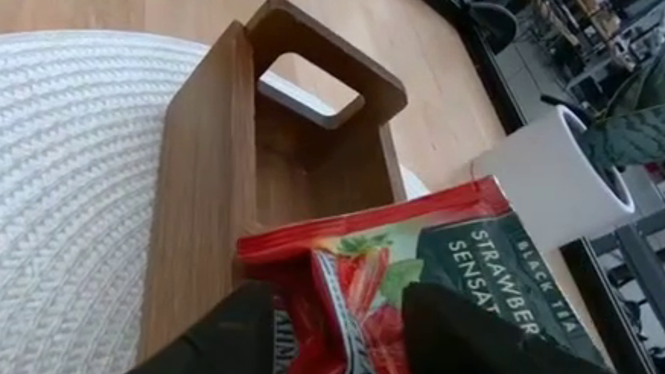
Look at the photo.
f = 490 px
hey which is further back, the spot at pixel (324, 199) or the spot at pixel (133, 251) The spot at pixel (324, 199)
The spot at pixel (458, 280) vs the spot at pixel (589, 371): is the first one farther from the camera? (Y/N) Y
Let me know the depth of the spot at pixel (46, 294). 4.9 inches
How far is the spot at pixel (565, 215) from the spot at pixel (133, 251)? 12.4 inches
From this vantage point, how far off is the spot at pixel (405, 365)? 3.7 inches
